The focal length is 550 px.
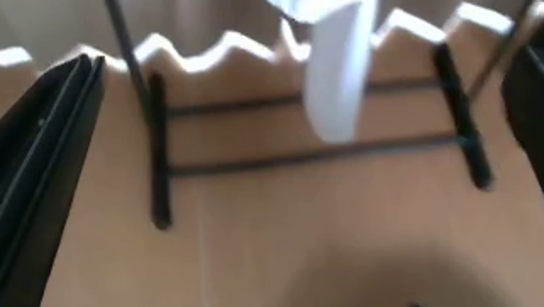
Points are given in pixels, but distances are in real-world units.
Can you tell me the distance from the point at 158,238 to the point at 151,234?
0.017 meters

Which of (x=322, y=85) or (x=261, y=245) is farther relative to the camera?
(x=261, y=245)

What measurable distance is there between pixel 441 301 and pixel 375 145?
1.171 feet

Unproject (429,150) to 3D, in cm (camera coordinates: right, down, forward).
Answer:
(36.9, -1.1, 130.6)

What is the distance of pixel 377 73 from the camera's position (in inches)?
55.10

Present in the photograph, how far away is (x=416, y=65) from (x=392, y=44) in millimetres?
85

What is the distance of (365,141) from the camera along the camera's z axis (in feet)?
4.300

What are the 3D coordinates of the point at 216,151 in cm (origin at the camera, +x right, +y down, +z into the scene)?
(-12.7, -0.7, 130.1)

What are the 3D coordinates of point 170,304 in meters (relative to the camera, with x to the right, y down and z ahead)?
(-0.206, 0.304, 1.170)

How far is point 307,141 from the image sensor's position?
1.315 m

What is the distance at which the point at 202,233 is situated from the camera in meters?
1.230

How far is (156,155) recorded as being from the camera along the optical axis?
1285mm

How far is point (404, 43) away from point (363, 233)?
1.732 feet

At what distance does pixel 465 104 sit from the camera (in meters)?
1.335

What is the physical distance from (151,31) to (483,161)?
84.5 centimetres

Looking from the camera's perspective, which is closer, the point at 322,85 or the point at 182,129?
the point at 322,85

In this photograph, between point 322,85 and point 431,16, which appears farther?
point 431,16

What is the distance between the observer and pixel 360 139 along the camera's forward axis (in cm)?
131.8

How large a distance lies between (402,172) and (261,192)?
0.323 metres

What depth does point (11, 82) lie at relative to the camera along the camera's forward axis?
140.2cm

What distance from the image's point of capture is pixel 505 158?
4.253 ft
